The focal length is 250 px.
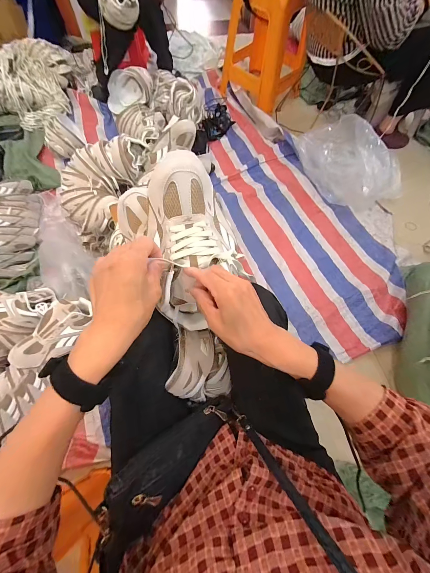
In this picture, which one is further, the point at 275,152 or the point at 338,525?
the point at 275,152

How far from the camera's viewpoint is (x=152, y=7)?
1160 mm

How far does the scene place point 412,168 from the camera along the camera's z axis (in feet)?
3.97

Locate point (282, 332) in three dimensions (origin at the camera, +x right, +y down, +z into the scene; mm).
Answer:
(79, 54, 290)

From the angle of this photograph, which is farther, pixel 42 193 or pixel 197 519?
pixel 42 193

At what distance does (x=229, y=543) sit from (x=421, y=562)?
0.16 m

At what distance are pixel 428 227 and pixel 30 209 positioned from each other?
1.72 metres

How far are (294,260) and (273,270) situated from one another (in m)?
0.11

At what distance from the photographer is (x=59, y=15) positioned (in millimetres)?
1502

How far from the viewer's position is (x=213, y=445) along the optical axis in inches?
14.21

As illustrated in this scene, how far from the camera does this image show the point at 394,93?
1140 mm

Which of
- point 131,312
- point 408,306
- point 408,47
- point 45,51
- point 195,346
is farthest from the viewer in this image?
point 45,51

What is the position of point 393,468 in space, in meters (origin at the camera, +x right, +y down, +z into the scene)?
(0.185, 0.189, 0.256)

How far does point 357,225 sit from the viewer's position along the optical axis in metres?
1.13

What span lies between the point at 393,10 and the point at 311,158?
0.48 m

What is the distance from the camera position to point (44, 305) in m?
0.72

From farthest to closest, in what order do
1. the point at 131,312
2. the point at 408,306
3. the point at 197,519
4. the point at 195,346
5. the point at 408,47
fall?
the point at 408,47
the point at 408,306
the point at 195,346
the point at 197,519
the point at 131,312

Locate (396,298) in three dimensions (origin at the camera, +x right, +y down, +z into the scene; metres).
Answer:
(0.703, 0.045, 0.955)

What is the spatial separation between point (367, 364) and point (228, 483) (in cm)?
75.1

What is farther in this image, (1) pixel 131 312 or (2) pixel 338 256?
(2) pixel 338 256

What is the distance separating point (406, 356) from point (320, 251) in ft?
1.61

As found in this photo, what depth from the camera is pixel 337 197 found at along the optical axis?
1135 mm

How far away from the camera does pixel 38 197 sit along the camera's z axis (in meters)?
1.05
